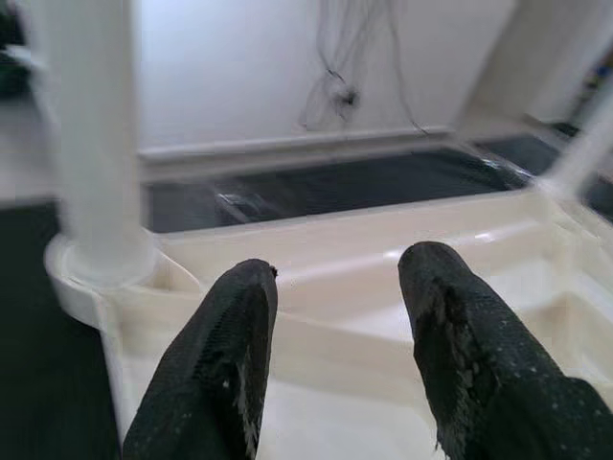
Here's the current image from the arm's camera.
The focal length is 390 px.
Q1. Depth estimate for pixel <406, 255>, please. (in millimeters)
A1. 94 mm.

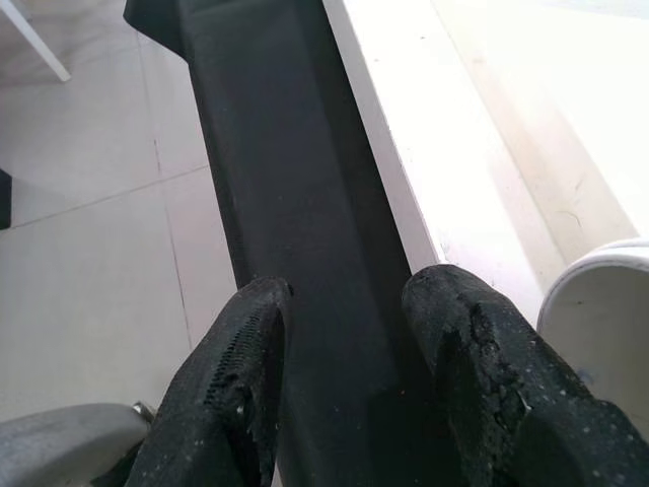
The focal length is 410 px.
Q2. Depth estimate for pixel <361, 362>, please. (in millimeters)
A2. 200 mm.

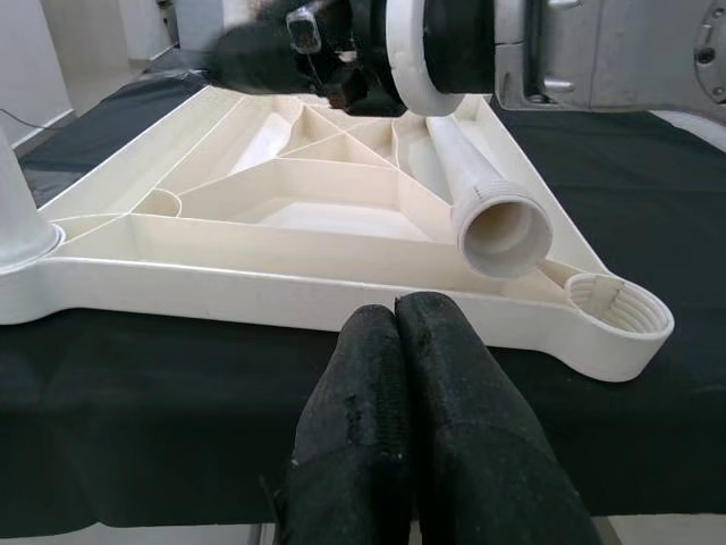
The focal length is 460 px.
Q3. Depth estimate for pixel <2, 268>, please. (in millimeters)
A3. 200 mm.

